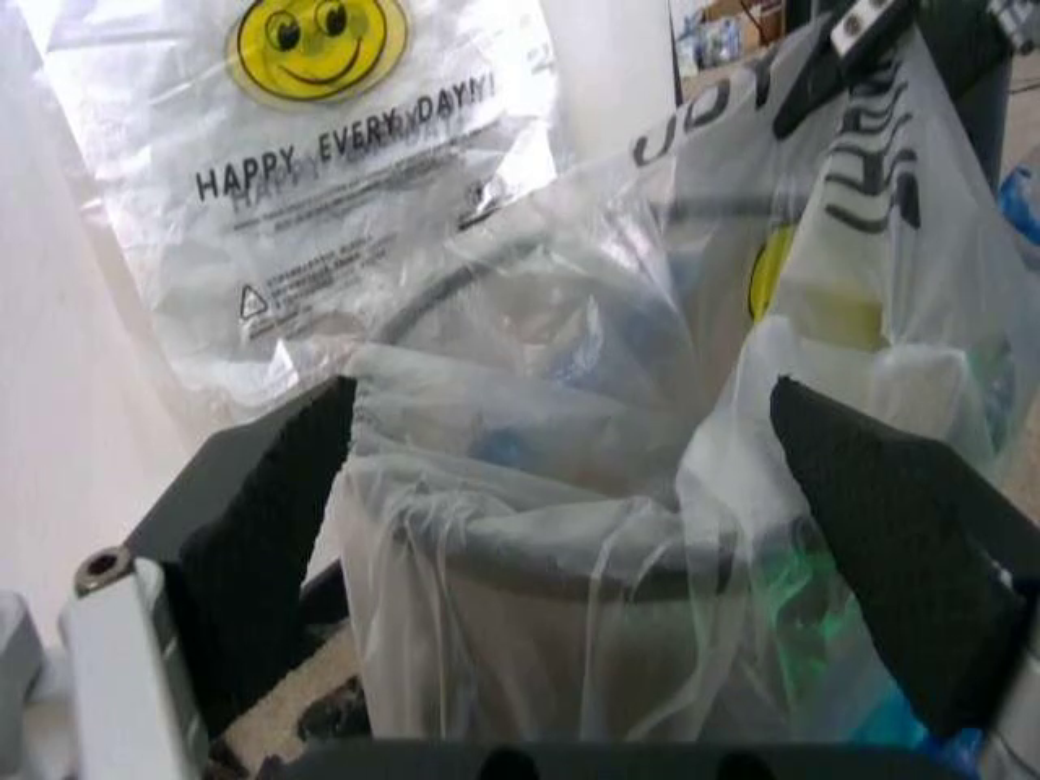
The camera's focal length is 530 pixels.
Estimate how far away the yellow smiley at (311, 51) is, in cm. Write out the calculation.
Actual size ~ 12.2 cm
Edges: (228, 51), (403, 51)
Size in pixels = 403 - 228 = 175 px
Depth = focal length * actual size / size in pixels = 530 * 12.2 / 175 = 36.9 cm
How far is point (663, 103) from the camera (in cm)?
72.6
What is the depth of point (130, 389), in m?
0.379
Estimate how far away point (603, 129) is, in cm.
64.9
